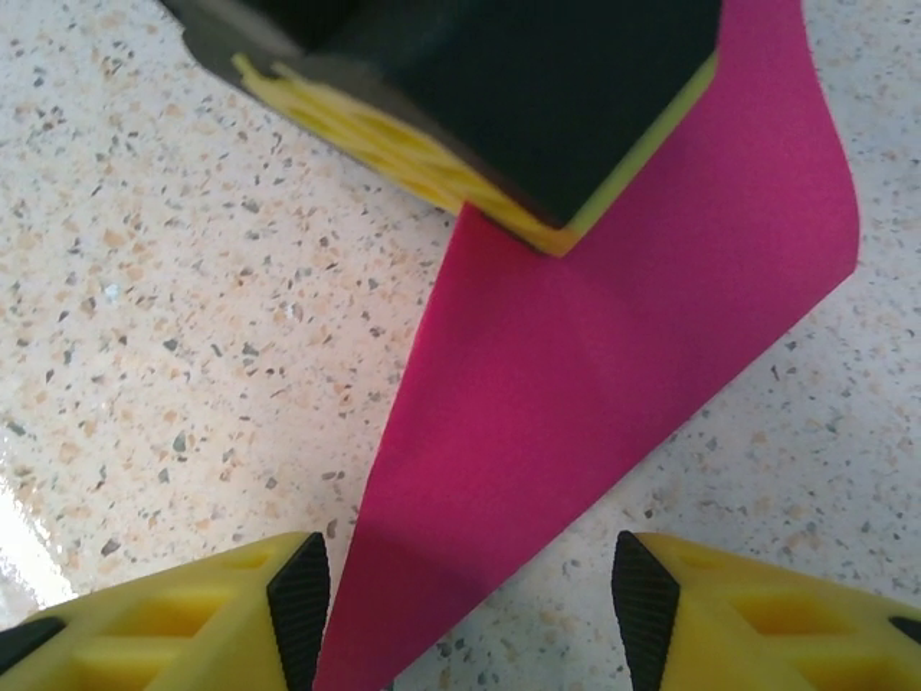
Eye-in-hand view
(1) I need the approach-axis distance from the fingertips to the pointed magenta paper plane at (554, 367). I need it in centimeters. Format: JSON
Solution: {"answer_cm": 4.8}
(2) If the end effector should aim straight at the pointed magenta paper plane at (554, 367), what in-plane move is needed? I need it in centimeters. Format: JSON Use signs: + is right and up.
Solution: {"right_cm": 2.0, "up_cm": 1.1}
